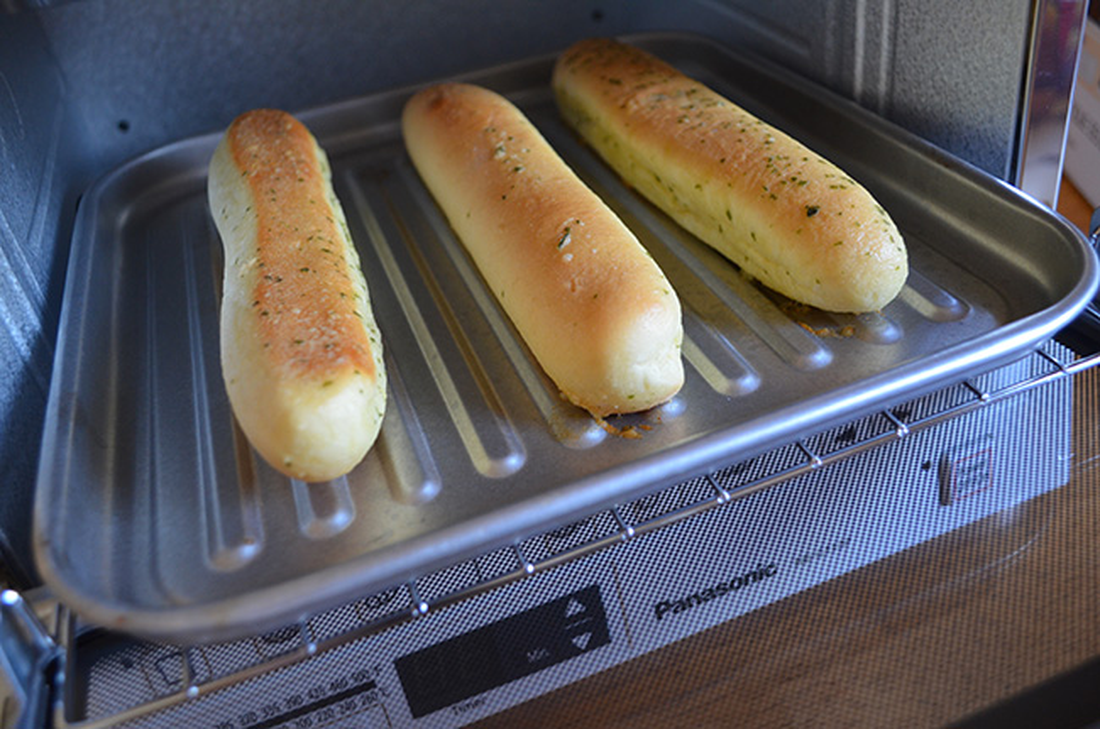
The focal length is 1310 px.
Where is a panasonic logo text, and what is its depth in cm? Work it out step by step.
Pixel: (713, 592)
Edge pixels: (654, 614), (777, 567)
Apparent span = sqrt((777 - 654)^2 + (614 - 567)^2) = 132 px
Real span ≈ 3.6 cm
Distance from the camera = focal length * real span / apparent span = 1310 * 3.6 / 132 = 35.7 cm
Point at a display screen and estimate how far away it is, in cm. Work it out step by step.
Pixel: (503, 652)
Edge pixels: (405, 689), (605, 613)
Apparent span = sqrt((605 - 405)^2 + (689 - 613)^2) = 214 px
Real span ≈ 5.6 cm
Distance from the camera = focal length * real span / apparent span = 1310 * 5.6 / 214 = 34.3 cm
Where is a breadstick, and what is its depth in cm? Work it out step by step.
Pixel: (293, 303)
Edge pixels: (259, 110), (327, 479)
Apparent span = sqrt((327 - 259)^2 + (479 - 110)^2) = 375 px
Real span ≈ 10.5 cm
Distance from the camera = focal length * real span / apparent span = 1310 * 10.5 / 375 = 36.7 cm
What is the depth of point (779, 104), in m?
0.483
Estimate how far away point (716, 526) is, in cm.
35.2
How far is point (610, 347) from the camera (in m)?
0.349
